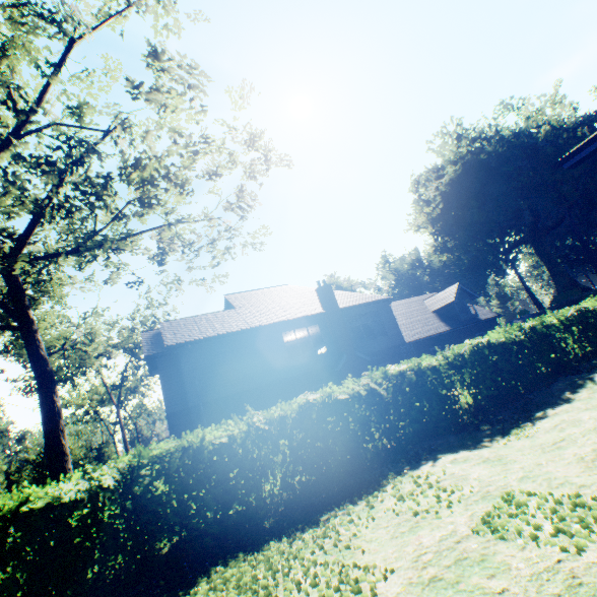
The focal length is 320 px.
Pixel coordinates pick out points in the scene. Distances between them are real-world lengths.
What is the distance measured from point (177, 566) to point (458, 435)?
8.37 metres

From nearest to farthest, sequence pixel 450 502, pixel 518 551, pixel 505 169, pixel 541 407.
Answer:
pixel 518 551, pixel 450 502, pixel 541 407, pixel 505 169

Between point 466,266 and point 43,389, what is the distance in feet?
191

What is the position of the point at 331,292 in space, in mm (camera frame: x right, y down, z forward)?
(2250, -397, 22487)

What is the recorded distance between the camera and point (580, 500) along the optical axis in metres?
4.51

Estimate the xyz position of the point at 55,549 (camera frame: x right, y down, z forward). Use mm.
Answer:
(-5084, 5241, 6820)

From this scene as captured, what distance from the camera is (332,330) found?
852 inches

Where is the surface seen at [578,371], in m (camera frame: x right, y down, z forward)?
(10.80, 2.80, 12.95)

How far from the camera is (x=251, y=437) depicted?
9032 millimetres

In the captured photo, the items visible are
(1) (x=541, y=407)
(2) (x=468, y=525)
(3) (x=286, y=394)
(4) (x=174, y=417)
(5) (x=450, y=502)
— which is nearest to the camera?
(2) (x=468, y=525)

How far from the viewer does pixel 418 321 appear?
88.4ft

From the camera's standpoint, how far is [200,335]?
62.1 feet

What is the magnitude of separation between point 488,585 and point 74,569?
25.1 ft

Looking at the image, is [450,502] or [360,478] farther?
[360,478]

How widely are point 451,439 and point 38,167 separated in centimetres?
1234

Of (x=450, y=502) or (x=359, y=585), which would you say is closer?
(x=359, y=585)

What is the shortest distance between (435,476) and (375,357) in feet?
47.1

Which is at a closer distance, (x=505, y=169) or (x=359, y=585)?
(x=359, y=585)

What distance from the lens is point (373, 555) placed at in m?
4.92

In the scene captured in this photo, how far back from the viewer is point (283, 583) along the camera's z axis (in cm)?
492

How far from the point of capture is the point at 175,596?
5.60 meters

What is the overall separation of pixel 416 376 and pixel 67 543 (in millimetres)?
10177

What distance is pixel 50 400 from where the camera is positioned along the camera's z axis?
8.72 metres
